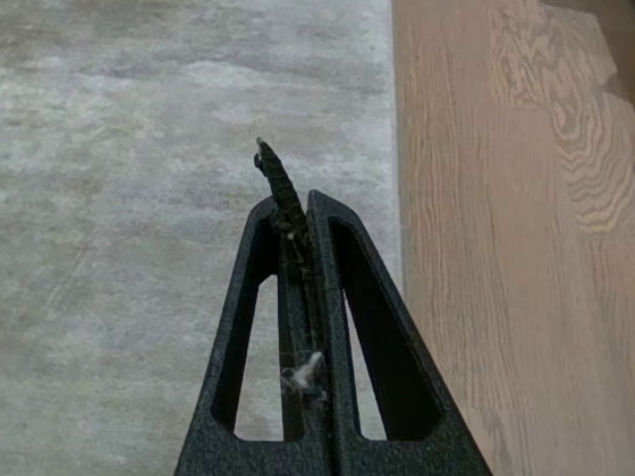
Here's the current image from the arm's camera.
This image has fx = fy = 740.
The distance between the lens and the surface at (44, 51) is 1.345 meters.
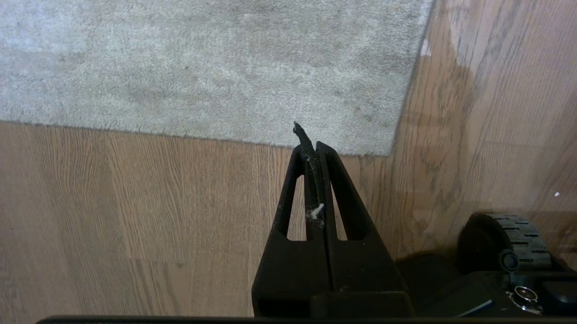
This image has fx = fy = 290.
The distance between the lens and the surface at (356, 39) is 0.415 meters.
